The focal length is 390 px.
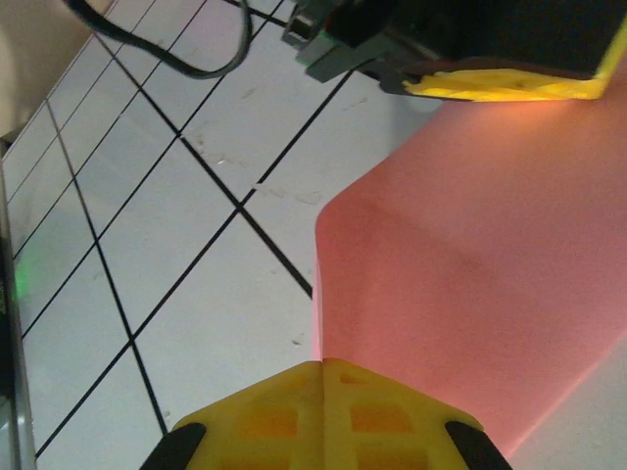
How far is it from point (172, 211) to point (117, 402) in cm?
11.5

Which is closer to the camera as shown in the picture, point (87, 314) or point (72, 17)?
point (87, 314)

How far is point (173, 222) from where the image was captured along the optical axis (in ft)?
0.786

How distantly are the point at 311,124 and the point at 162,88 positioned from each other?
6.89 inches

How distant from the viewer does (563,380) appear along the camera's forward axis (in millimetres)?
110

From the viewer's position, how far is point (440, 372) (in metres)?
0.127

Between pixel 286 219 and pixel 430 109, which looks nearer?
pixel 430 109

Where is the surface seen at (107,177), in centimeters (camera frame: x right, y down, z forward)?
(-16.7, -5.0, 31.1)

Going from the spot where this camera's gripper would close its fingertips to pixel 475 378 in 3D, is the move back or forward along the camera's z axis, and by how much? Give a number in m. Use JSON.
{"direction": "forward", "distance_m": 0.028}

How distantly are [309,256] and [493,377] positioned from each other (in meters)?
0.088

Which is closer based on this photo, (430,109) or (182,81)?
(430,109)

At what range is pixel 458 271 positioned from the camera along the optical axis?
135 mm

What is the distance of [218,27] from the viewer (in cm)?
29.4

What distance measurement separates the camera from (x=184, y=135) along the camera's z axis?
0.267 meters

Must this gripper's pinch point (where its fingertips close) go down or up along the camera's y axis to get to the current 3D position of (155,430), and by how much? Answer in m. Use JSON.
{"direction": "down", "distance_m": 0.060}

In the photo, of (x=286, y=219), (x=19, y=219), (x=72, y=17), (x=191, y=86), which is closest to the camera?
(x=286, y=219)

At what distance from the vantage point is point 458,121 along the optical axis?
15.5 centimetres

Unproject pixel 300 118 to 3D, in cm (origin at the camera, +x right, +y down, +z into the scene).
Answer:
(-0.7, -6.5, 20.9)

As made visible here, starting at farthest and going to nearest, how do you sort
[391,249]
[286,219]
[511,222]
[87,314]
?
[87,314] > [286,219] > [391,249] > [511,222]

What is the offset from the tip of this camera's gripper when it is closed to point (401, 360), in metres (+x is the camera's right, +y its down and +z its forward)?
(0.029, 0.008, 0.041)

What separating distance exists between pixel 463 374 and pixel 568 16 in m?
0.102

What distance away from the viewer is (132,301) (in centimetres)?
23.6

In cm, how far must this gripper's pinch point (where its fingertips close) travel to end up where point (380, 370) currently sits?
5.1

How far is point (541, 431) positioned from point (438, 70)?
105mm

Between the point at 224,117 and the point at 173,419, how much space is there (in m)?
0.177

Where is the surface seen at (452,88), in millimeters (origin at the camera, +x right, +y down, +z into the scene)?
(45, -49, 124)

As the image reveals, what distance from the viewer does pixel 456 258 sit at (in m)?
0.137
